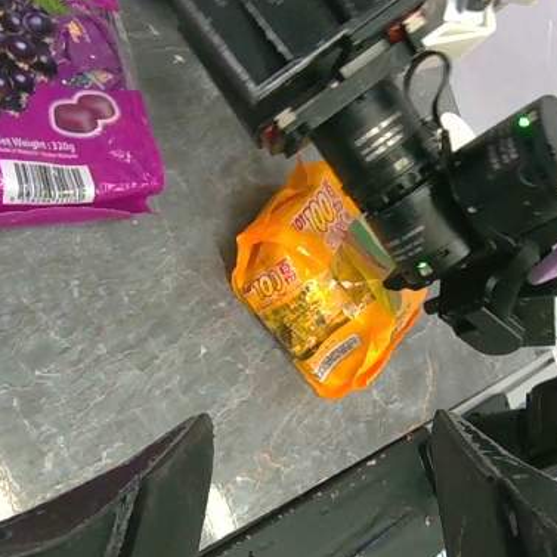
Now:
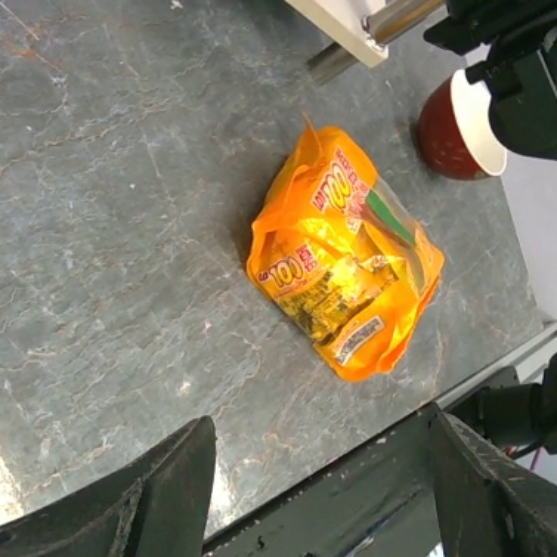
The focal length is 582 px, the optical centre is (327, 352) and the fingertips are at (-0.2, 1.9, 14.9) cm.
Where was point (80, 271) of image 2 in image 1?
[85, 299]
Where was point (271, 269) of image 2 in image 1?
[254, 282]
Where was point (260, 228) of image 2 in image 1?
[245, 241]
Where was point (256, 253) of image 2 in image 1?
[241, 267]
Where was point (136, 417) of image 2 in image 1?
[134, 435]
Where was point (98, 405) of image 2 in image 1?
[98, 423]
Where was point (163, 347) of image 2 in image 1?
[160, 370]
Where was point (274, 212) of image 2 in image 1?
[258, 226]
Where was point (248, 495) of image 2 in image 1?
[240, 511]
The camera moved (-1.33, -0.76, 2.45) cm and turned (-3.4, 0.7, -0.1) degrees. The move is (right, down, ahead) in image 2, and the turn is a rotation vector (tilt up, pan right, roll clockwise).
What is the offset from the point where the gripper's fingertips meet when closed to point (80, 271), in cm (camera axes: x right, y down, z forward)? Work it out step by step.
Match in image 1: (85, 299)
Lens distortion: small
Corrected for the turn = (85, 299) rotated by (3.4, -0.7, 0.1) degrees = (75, 263)
Parallax in y = 263 - 271 = -8 px, too small to triangulate
Depth ≈ 31.9 cm
Right of the camera = (x - centre x) × depth / focal length = (80 - 327) × 31.9 / 582 = -13.5 cm
Down from the camera = (y - centre y) × depth / focal length = (271 - 352) × 31.9 / 582 = -4.4 cm
Offset = (right, down, depth) - fingertips = (-13.5, -4.4, 31.9) - (-0.2, 1.9, 14.9) = (-13.3, -6.3, 17.0) cm
Between the fingers? no
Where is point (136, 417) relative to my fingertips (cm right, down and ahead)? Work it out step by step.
Match in image 1: (134, 435)
Lens distortion: small
Corrected for the turn = (134, 435) rotated by (3.4, -0.7, 0.1) degrees = (127, 400)
Parallax in y = 400 - 417 = -17 px
Pixels from centre = 400 - 352 = 48 px
Depth = (focal length × move down - pixels from centre × move ahead) / parallax = (582 × (-0.76) - 48 × 2.45) / (-17) = (-442.32 - 117.6) / (-17) = -559.92 / (-17) = 32.9 cm
Right of the camera = (x - centre x) × depth / focal length = (136 - 327) × 32.9 / 582 = -10.8 cm
Down from the camera = (y - centre y) × depth / focal length = (417 - 352) × 32.9 / 582 = 3.7 cm
Offset = (right, down, depth) - fingertips = (-10.8, 3.7, 32.9) - (-0.2, 1.9, 14.9) = (-10.6, 1.8, 18.0) cm
Between the fingers? no
